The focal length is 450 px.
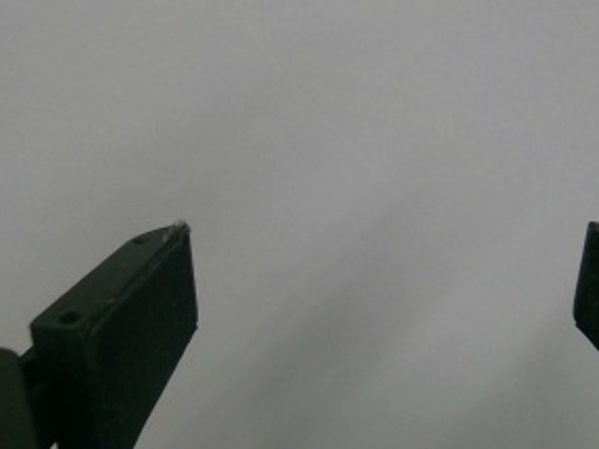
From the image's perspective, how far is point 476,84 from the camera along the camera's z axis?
0.20m

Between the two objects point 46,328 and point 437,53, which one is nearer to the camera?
point 46,328

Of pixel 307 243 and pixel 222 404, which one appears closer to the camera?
pixel 222 404

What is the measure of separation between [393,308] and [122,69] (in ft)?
0.55

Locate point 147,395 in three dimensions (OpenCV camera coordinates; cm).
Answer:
(-2.6, 3.0, 8.1)

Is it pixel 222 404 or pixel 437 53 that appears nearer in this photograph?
pixel 222 404

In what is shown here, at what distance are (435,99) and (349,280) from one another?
9.2 cm

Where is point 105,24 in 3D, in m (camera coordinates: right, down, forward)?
(-0.097, -0.101, 0.233)

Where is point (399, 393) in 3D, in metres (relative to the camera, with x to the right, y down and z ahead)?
(0.034, 0.056, 0.149)

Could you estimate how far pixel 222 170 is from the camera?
0.19 metres

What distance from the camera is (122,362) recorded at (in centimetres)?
7.2

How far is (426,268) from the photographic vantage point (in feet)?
0.54

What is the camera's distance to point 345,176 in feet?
0.61

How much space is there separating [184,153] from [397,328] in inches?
4.48

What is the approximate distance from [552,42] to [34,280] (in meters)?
0.25

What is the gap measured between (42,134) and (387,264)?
0.16 m

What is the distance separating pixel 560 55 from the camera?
20.0 centimetres

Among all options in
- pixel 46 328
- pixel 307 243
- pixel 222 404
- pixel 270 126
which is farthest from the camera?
pixel 270 126

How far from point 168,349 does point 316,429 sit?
0.259 ft

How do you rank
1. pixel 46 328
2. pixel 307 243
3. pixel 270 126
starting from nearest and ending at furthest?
pixel 46 328 → pixel 307 243 → pixel 270 126

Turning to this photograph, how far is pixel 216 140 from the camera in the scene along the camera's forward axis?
198 mm

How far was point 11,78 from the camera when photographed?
0.22 m

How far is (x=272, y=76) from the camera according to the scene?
8.29 inches
